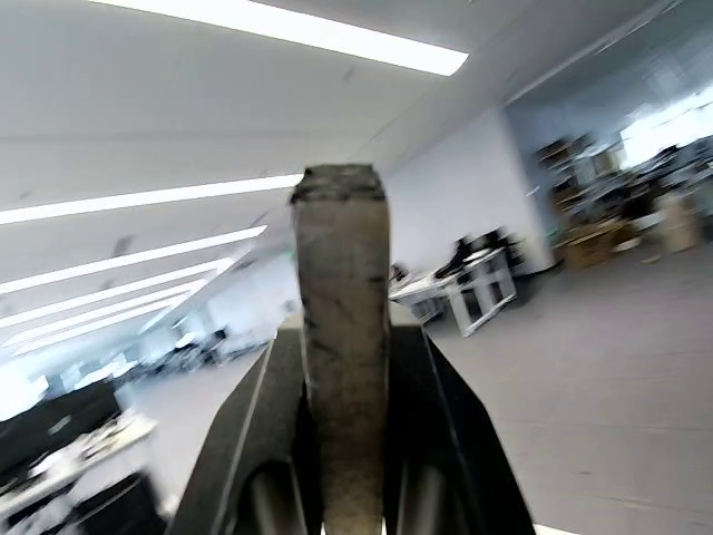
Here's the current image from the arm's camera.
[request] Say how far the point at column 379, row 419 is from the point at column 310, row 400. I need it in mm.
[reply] 13 mm
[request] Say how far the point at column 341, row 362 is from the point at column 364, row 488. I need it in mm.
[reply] 26 mm
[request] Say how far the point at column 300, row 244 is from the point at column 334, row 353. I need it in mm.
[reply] 20 mm
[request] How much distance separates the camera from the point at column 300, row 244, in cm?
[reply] 5.8 cm
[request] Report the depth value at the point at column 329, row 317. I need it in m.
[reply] 0.060 m
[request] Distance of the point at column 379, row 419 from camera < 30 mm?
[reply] no
